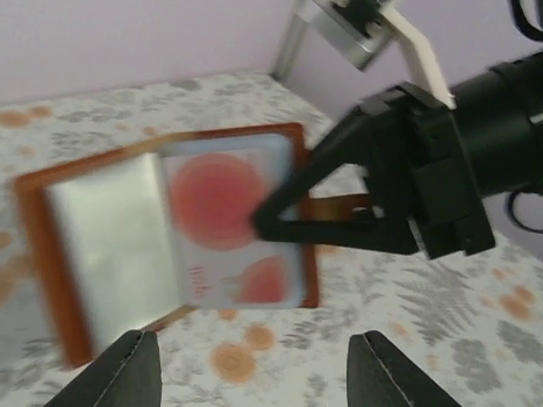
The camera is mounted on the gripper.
**Question:** What's the range from the camera to the spot at pixel [406, 213] (cm)? Leave out the unit.
**Answer:** 22.9

**Question:** Compute the depth of the spot at pixel [272, 219] in camera coordinates. In cm, please. Leave out the unit.
**Answer:** 25.3

**Question:** Where along the depth axis is the spot at pixel [385, 142], counting from the camera (cm)? Leave out the unit.
**Answer:** 22.0

**Question:** Could you tell me how far apart the spot at pixel [406, 213] and the spot at pixel [465, 302] really are (cm)? Leave out the unit.
**Answer:** 43.3

**Question:** Straight-line distance, the spot at pixel [308, 172] to the spot at pixel [531, 180] (cm)? Leave out the unit.
**Answer:** 9.7

**Question:** How far is the spot at pixel [385, 142] from the spot at pixel [63, 78] (cm)? Leave out the unit.
**Answer:** 57.0

